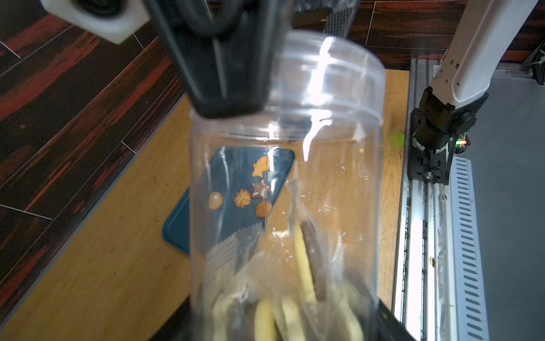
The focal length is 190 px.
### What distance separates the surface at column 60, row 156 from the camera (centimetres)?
42.0 centimetres

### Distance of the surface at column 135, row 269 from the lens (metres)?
0.404 metres

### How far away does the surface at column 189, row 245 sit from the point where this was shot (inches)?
16.1 inches

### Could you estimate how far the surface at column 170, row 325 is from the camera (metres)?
0.060 metres

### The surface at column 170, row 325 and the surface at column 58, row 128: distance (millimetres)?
575 millimetres

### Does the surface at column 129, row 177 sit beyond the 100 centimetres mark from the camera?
No

